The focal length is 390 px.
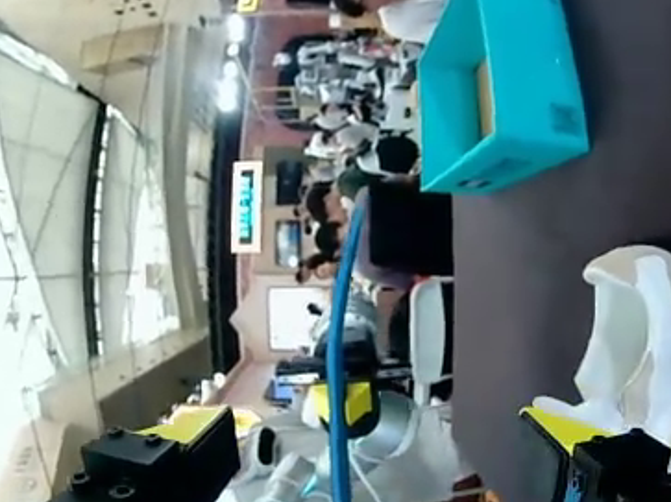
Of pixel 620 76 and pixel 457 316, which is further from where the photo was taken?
pixel 457 316

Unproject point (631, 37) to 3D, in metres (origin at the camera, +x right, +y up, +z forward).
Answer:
(0.325, 0.254, 0.297)

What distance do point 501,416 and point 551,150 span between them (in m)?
0.523

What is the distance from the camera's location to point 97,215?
5.510m

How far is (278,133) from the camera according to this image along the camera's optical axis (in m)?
7.110

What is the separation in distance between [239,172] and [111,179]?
2479mm

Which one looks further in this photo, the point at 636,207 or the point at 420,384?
the point at 420,384

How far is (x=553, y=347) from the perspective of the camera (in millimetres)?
503

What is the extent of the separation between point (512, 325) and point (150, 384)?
6868mm

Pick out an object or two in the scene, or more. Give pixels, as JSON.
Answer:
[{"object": "shoe", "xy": [647, 327]}, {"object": "insole", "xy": [341, 318]}]

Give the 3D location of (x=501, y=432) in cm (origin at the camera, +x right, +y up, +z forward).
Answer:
(32.6, -36.3, 66.3)

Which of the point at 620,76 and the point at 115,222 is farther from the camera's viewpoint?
the point at 115,222

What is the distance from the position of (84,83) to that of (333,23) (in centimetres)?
417.8

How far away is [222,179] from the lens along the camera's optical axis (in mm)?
7423

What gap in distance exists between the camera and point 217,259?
7657 millimetres

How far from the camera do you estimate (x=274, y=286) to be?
749.5 centimetres

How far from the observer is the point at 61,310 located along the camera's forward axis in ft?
15.303

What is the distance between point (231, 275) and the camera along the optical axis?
7.702 metres
